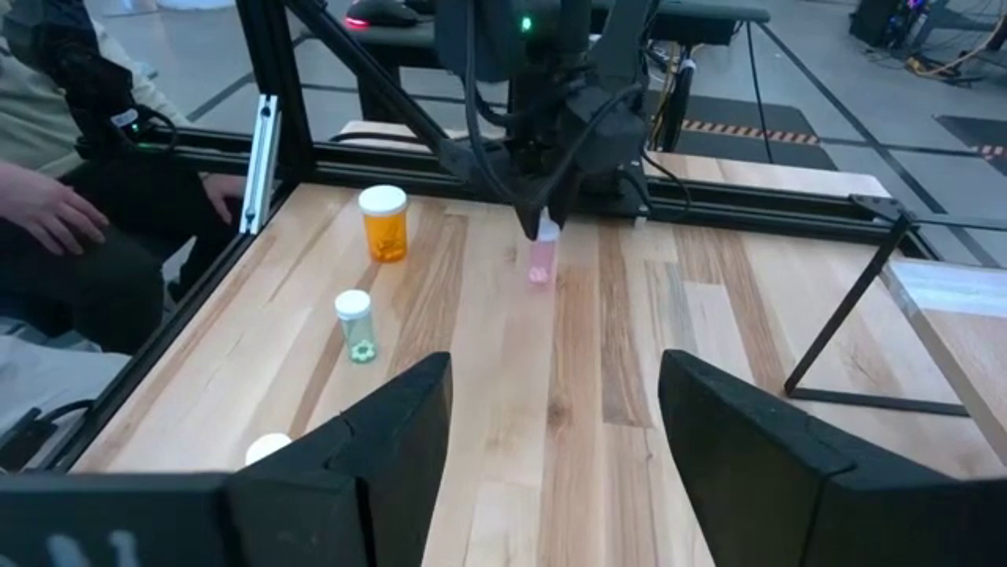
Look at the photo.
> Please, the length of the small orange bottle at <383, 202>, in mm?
76 mm.
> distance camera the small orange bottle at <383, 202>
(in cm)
49.1 cm.
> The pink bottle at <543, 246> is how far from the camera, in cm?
47.4 cm.
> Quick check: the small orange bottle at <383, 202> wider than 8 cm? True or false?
False.
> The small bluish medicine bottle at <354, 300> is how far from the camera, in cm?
39.3 cm.
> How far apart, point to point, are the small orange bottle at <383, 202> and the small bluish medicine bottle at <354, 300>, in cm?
13.4 cm.
